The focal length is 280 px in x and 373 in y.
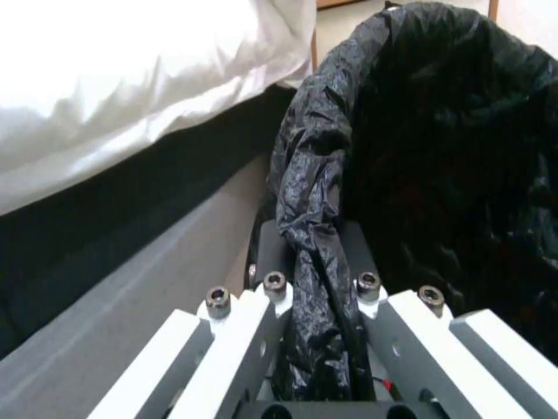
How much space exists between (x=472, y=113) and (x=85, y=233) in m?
0.416

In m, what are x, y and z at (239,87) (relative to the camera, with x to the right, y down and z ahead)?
(-0.079, -0.178, 0.536)

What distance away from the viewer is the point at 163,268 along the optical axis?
46.1 cm

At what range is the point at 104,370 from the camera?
14.58 inches

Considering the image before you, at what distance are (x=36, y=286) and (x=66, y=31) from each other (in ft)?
0.693

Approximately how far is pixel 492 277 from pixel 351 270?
0.543 ft

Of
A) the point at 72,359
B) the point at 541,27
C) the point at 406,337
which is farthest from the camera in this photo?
the point at 541,27

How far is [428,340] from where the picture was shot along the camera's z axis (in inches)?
2.77

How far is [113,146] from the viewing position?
1.098ft

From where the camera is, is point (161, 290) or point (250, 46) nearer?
point (161, 290)

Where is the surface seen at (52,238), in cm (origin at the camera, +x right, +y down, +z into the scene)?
(-26.5, 2.2, 32.5)

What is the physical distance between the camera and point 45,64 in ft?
0.829

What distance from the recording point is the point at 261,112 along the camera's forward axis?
27.48 inches

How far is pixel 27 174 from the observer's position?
0.874 feet

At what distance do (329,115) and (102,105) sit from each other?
0.939ft

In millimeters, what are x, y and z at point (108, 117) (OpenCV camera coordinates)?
(-193, -80, 315)

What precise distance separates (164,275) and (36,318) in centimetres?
16.8

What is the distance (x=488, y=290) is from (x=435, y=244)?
1.74 inches

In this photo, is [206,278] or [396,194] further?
[206,278]

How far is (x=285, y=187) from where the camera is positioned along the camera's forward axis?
0.377 feet

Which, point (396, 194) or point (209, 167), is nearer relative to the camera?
point (396, 194)

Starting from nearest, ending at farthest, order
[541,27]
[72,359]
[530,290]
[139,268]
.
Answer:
[530,290], [72,359], [139,268], [541,27]

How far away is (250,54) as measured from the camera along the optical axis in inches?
21.07
